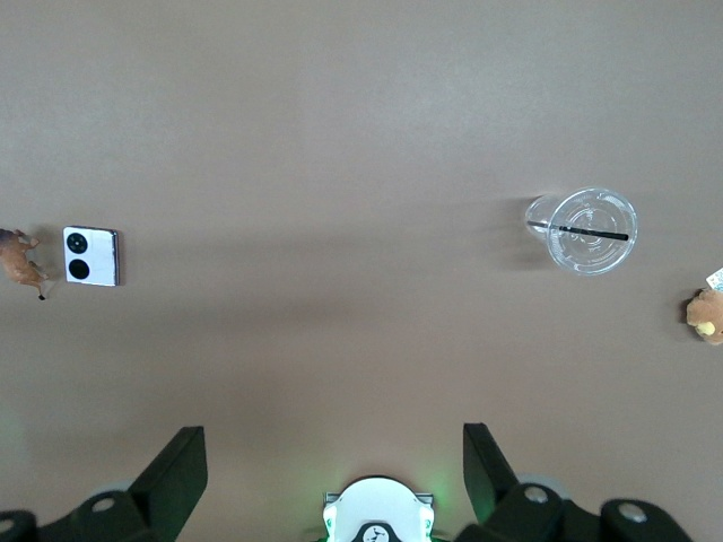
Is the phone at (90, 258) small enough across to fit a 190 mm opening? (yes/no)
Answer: yes
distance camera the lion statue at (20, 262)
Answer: 641 mm
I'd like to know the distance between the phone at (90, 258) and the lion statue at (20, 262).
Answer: 103 mm
